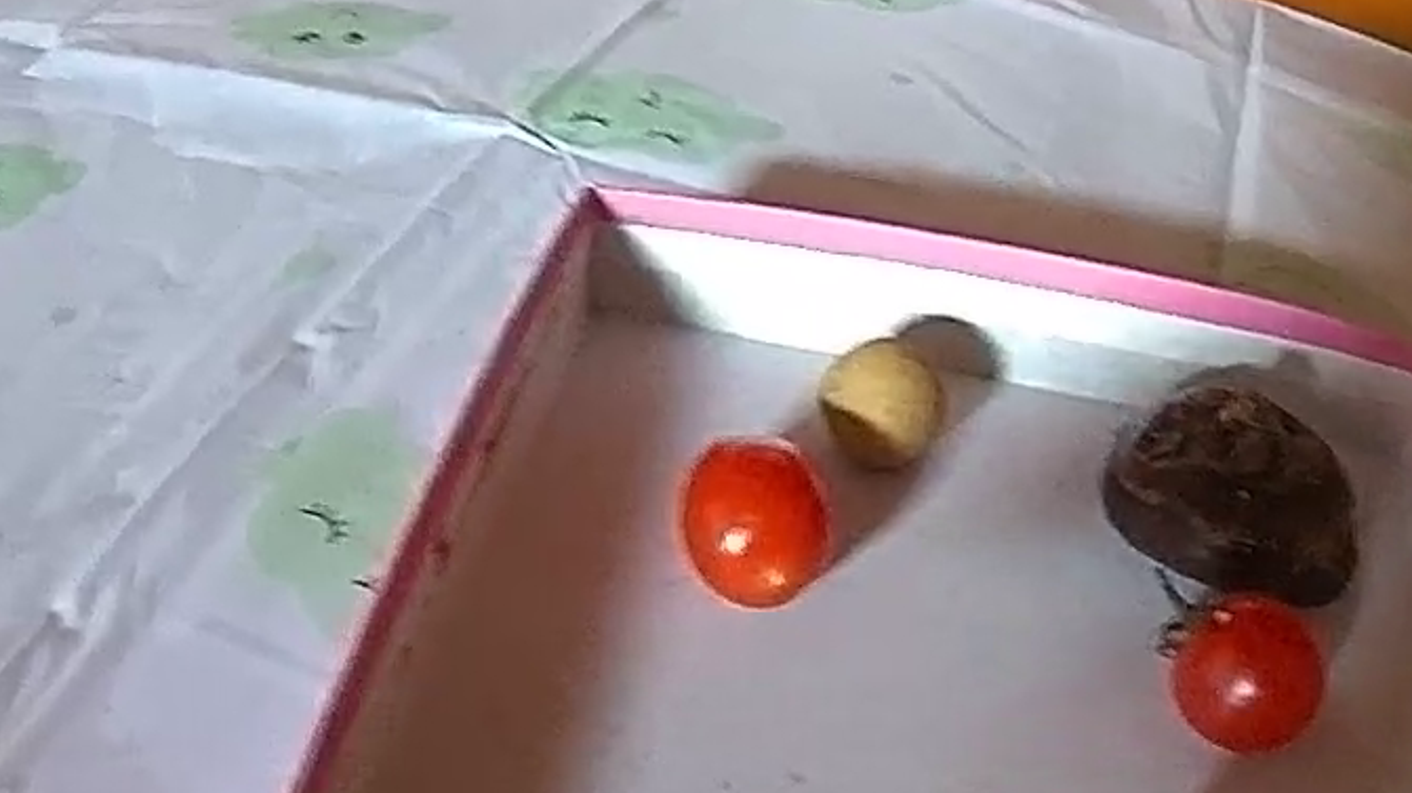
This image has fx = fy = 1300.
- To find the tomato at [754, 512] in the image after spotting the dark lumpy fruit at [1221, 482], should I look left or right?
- left
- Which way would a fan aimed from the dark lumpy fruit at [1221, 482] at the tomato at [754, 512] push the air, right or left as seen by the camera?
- left
